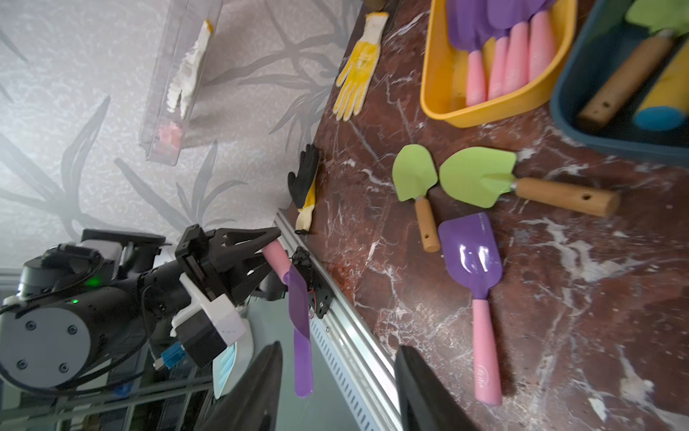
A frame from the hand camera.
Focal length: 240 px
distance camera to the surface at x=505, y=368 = 11.0 inches
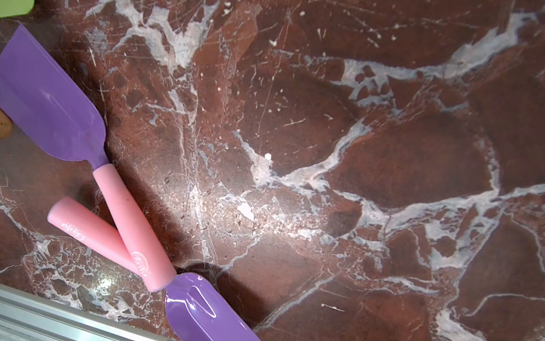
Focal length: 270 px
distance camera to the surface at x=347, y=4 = 6.8 inches
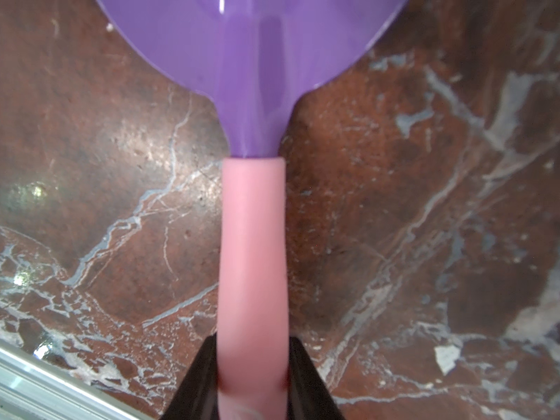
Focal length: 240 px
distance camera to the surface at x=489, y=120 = 2.9 inches
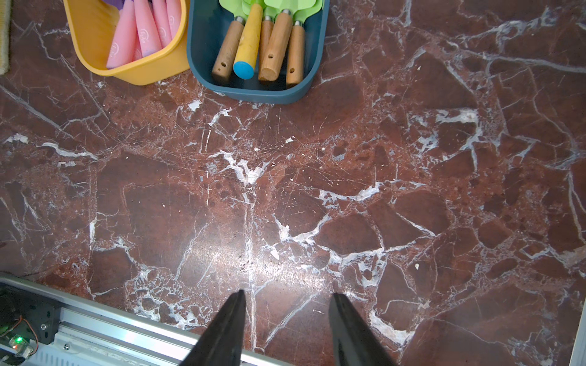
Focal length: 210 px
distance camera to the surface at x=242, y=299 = 3.6 inches
